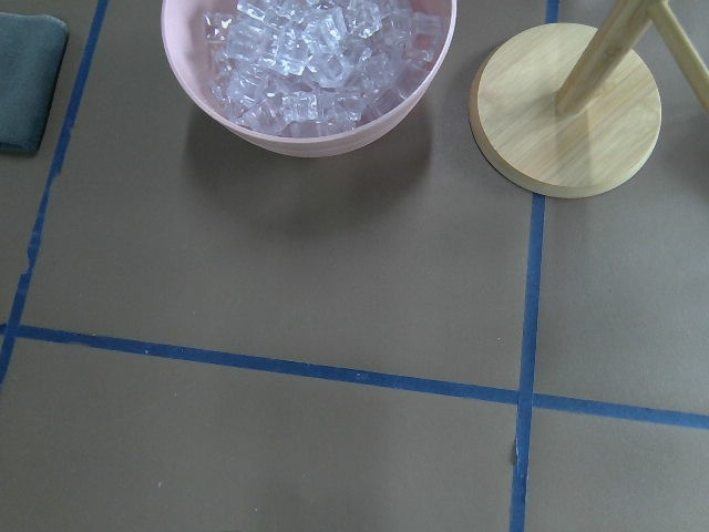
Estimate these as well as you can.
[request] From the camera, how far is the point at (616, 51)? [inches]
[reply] 13.0 inches
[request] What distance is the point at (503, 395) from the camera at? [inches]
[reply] 14.8 inches
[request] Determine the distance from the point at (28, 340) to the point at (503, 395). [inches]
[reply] 14.5 inches
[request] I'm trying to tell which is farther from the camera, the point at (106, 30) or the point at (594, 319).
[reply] the point at (106, 30)
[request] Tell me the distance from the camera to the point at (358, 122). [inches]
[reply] 14.4 inches
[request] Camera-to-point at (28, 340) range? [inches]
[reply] 15.8 inches
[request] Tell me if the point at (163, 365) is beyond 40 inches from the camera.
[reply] nope
